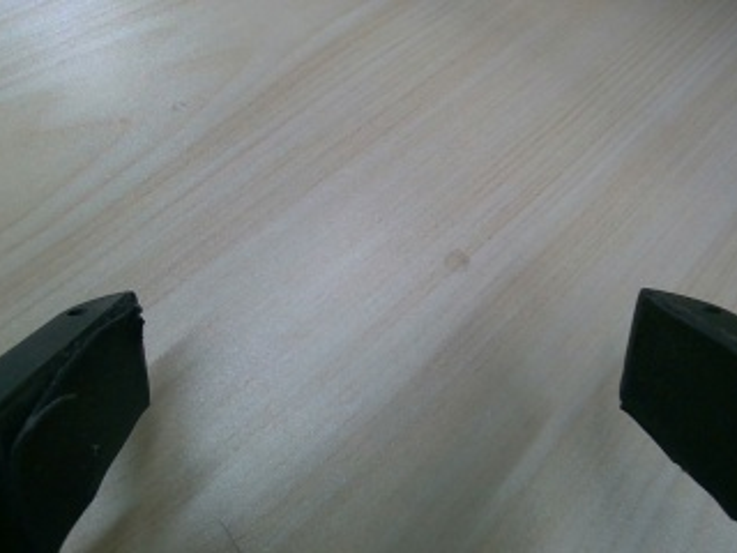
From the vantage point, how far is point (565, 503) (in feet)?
0.345

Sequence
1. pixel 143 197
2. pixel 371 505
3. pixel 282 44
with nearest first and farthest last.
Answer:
1. pixel 371 505
2. pixel 143 197
3. pixel 282 44

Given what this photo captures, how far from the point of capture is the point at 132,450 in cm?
9.7

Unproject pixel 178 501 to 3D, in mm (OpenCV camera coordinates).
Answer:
(-37, 44, 94)

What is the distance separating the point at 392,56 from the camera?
0.150 meters

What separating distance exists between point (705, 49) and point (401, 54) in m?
0.102

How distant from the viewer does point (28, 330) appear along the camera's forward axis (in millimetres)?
103

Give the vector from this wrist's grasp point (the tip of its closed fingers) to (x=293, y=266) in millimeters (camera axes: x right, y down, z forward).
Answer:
(-20, -10, 4)

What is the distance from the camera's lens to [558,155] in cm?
14.3

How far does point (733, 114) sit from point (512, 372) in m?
0.115

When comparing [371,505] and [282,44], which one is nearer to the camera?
[371,505]

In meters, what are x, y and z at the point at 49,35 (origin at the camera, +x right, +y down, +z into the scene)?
(-0.091, -0.069, 0.136)

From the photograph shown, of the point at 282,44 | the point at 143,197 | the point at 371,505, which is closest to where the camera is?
the point at 371,505

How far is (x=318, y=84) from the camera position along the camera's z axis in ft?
0.466

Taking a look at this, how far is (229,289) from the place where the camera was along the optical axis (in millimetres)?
113

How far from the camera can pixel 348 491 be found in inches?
3.93

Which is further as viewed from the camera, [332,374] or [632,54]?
[632,54]

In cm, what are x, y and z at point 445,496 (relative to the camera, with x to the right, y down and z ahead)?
(1.5, 4.5, 10.2)

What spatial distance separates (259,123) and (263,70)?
0.019 m

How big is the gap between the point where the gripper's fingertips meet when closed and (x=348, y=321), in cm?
0.7

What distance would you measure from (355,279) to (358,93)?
0.190 feet

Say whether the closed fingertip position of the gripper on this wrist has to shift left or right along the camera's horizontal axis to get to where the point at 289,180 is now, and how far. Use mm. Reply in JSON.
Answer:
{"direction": "left", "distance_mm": 22}

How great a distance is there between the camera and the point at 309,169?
0.130 meters

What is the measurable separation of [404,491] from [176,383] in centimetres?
5.2

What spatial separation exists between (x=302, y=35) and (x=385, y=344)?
0.320 ft

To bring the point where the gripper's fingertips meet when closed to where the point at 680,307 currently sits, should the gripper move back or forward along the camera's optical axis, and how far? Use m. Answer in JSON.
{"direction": "back", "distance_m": 0.032}

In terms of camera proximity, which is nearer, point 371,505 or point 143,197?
point 371,505
